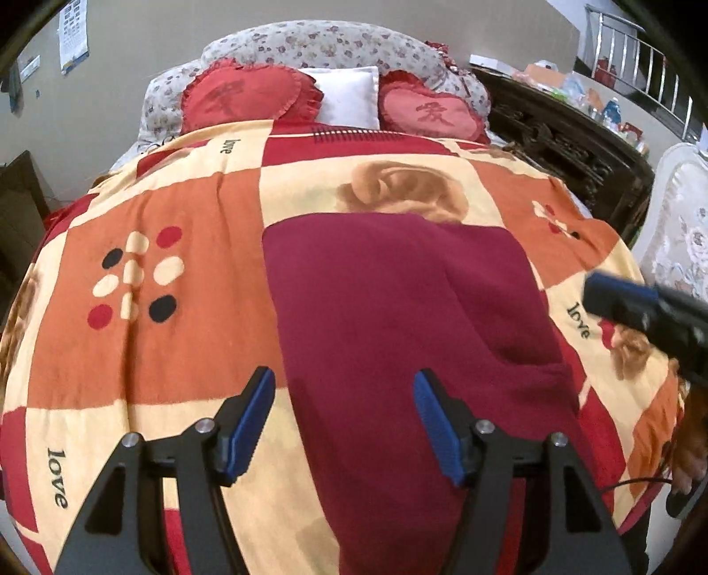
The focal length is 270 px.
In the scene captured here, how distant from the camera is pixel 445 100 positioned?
707 millimetres

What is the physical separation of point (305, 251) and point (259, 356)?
3.48 inches

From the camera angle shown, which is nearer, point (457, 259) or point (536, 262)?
point (457, 259)

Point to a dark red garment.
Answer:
[398,319]

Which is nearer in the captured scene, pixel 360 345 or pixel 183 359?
pixel 360 345

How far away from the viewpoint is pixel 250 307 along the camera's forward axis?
0.738 ft

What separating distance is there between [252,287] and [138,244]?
0.507 feet

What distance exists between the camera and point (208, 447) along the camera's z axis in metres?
0.07

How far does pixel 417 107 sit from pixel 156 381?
38.00 inches

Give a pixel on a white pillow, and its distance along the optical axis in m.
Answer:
(350, 97), 0.630 m

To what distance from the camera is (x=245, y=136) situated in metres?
0.37

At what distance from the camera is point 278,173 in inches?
11.46

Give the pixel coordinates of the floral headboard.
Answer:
[319,44]

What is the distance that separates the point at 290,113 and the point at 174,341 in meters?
0.61

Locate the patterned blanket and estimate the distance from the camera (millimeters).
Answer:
(177, 336), 203 millimeters

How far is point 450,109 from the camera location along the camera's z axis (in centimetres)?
69.9

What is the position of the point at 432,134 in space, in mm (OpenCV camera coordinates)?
(286, -534, 706)

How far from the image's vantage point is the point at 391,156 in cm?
32.7

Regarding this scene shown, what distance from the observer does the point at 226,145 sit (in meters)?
0.33

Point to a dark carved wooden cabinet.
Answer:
(562, 133)

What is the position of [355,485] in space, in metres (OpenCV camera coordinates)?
(0.006, 0.085, 0.106)

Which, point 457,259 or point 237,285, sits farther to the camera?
point 237,285
